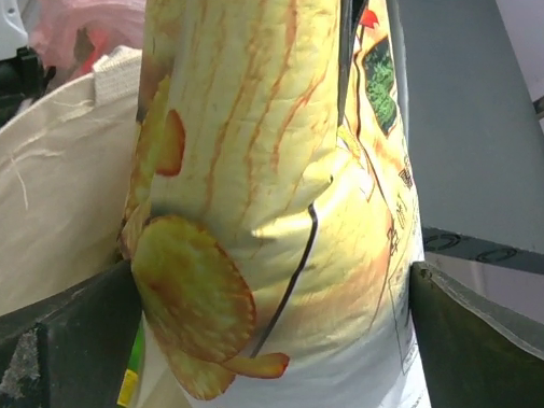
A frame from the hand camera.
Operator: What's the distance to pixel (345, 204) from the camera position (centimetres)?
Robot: Roughly 10.2 cm
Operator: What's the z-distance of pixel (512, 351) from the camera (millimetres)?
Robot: Roughly 77 mm
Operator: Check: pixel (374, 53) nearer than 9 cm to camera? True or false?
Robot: False
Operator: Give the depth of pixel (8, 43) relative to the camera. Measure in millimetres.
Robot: Roughly 407 mm
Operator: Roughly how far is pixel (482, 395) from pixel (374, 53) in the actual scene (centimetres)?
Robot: Roughly 9.6 cm
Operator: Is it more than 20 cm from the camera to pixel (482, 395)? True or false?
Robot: False
